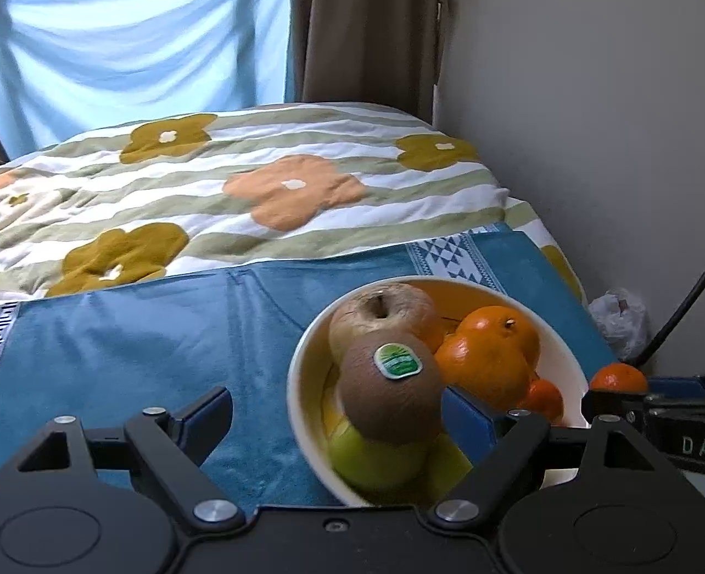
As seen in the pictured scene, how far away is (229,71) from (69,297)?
1319 millimetres

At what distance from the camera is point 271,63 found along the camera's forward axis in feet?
4.518

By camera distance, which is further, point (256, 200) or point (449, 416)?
point (256, 200)

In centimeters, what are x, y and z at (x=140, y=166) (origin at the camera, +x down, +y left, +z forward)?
(-30.8, 53.0, 90.5)

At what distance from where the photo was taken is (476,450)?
0.110 m

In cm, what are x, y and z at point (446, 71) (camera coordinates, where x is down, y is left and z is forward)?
(-75.5, -33.5, 127.3)

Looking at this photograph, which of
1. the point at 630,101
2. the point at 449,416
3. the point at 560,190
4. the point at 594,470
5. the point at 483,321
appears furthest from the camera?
the point at 560,190

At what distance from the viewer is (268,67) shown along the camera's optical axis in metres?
1.382

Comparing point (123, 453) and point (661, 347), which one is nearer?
point (123, 453)

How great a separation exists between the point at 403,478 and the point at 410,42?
1.473 m

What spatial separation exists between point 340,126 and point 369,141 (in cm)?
10.4

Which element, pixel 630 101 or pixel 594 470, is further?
pixel 630 101

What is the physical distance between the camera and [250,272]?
0.360 m

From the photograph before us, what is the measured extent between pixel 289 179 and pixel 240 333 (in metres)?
0.615

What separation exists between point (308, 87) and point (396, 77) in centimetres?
32.7

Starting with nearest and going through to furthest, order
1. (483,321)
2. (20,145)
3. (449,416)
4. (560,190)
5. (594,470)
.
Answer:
1. (594,470)
2. (449,416)
3. (483,321)
4. (560,190)
5. (20,145)

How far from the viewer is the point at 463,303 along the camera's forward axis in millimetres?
315

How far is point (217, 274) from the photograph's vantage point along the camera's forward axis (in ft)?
1.166

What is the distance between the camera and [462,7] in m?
1.073

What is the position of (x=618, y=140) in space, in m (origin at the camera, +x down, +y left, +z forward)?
(-0.321, -0.579, 0.711)

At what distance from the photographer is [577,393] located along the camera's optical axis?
0.811 feet

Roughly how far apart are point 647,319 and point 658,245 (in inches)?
6.31

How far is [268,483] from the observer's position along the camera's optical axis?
0.221 m
